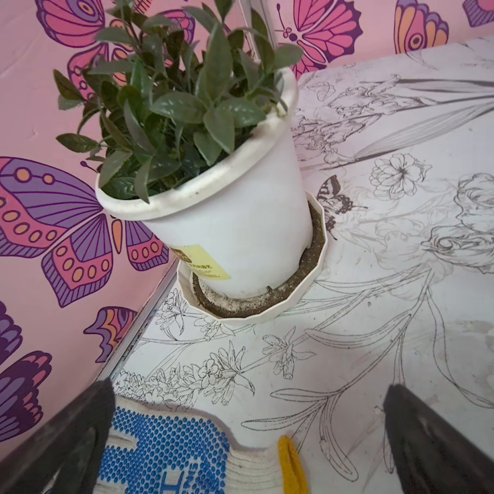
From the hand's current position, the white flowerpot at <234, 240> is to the left.
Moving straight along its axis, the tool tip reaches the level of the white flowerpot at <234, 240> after 4.6 in.
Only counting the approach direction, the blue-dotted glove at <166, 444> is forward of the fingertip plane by 2.5 in.
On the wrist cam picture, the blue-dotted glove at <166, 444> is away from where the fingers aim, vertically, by 5.5 in down.
